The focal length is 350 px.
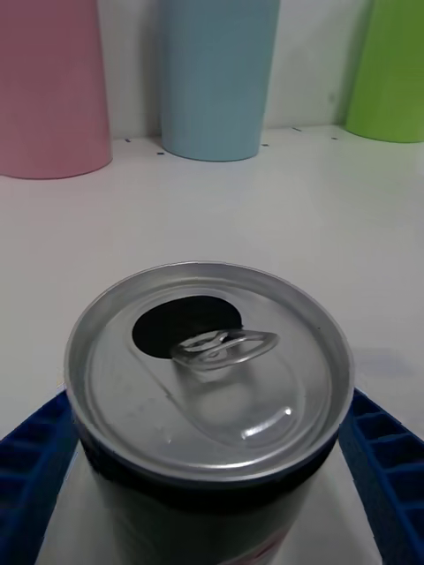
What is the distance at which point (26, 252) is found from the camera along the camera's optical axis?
27.5 centimetres

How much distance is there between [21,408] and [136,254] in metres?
0.145

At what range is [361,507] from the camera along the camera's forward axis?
0.442ft

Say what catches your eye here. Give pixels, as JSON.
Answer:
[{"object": "can", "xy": [212, 415]}]

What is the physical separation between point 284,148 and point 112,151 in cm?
26.9

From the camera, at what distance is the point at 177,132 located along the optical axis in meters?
0.477

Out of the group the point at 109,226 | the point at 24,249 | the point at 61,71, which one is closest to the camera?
the point at 24,249

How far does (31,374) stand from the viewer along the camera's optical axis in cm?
17.8

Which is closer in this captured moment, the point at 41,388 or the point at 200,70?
the point at 41,388

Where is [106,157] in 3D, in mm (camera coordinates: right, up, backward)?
(-134, 163, -445)

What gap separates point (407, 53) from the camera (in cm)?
55.4

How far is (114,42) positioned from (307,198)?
1.176 feet

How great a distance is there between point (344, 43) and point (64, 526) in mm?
790

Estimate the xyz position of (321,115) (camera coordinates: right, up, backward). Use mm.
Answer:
(224, 342, -696)

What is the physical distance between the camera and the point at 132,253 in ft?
0.913

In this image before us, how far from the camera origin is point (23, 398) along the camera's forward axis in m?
0.166

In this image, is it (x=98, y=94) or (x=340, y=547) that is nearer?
(x=340, y=547)

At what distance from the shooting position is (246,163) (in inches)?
19.09
